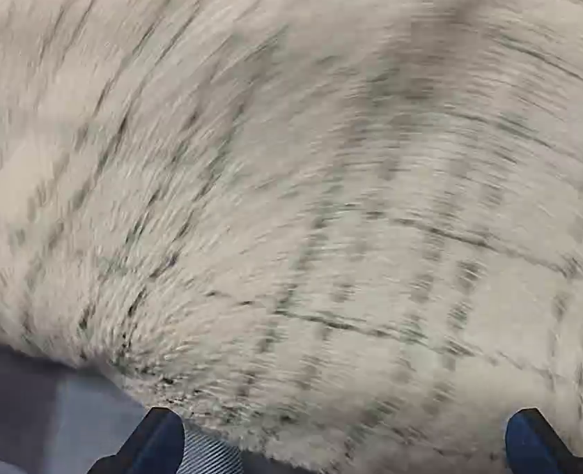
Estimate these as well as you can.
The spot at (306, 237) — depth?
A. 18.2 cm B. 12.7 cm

B. 12.7 cm

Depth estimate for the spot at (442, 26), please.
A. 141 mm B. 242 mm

A. 141 mm

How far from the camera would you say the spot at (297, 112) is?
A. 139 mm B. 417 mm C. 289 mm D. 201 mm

A. 139 mm

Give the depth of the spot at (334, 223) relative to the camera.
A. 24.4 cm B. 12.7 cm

B. 12.7 cm

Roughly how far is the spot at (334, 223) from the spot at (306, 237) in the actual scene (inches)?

0.4 in.

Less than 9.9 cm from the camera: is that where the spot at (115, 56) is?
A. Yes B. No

B. No

